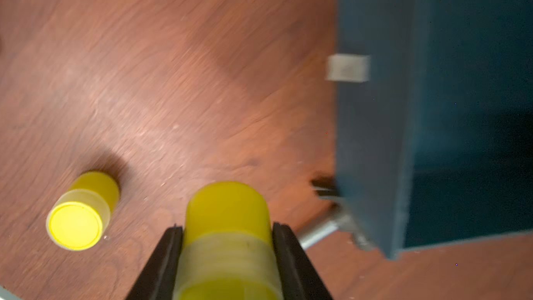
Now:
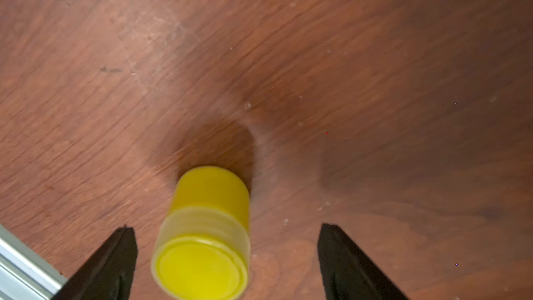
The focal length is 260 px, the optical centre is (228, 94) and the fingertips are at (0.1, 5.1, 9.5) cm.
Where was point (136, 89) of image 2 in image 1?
[35, 134]
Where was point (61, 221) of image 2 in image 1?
out of view
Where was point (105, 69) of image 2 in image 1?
[15, 127]
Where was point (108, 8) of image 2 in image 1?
[12, 93]
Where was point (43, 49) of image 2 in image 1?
out of view
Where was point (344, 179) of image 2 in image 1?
[168, 162]
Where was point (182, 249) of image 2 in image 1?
[64, 210]
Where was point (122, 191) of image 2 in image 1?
[39, 204]
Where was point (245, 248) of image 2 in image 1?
[104, 211]
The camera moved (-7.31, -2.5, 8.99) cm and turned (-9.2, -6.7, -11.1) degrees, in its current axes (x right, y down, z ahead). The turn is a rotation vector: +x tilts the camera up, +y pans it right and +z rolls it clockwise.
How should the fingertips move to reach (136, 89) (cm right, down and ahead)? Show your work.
In image 1: (35, 134)
Lens distortion: small
Without the rotation = (35, 134) rotated by (9.2, 6.7, 11.1) degrees = (79, 59)
Parallax in x = 79 - 136 = -57 px
Pixels from centre = 79 - 228 = -149 px
Depth = (focal length · move right - pixels from centre · move ahead) / parallax = (260 · (-7.31) - (-149) · 8.99) / (-57) = (-1900.6 - (-1339.51)) / (-57) = -561.09 / (-57) = 9.8 cm
Right of the camera = (x - centre x) · depth / focal length = (136 - 228) · 9.8 / 260 = -3.5 cm
Down from the camera = (y - centre y) · depth / focal length = (89 - 94) · 9.8 / 260 = -0.2 cm
From the fingertips = (right, down, depth) - fingertips = (-3.5, -0.2, 9.8) - (0.1, 5.1, 9.5) = (-3.6, -5.3, 0.3) cm
Between the fingers? no
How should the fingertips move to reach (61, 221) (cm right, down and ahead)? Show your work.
In image 1: out of view, so can't triangulate
Depth ≈ 13.1 cm
Right of the camera ≈ -8.4 cm
Down from the camera ≈ 5.9 cm
From the fingertips = (right, down, depth) - fingertips = (-8.4, 5.9, 13.1) - (0.1, 5.1, 9.5) = (-8.5, 0.8, 3.6) cm
Between the fingers? no
